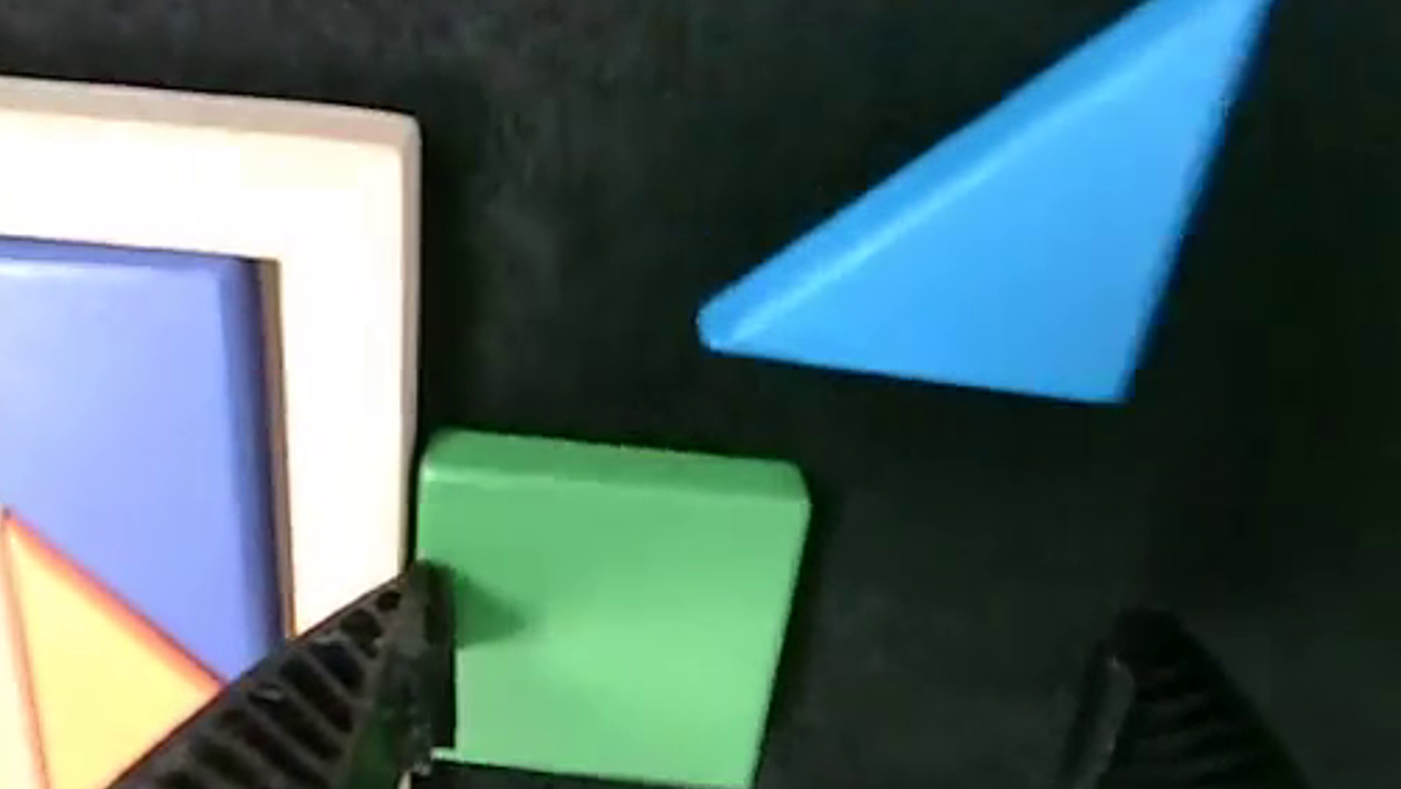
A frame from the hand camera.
<question>need width of the green square block
Round it. Tell me briefly.</question>
<answer>Side to side, the width of the green square block is about 3 centimetres.</answer>
<question>distance camera the light blue triangle
Round it. Tell me briefly.</question>
<answer>Relative to the camera, the light blue triangle sits at a depth of 10 centimetres.</answer>
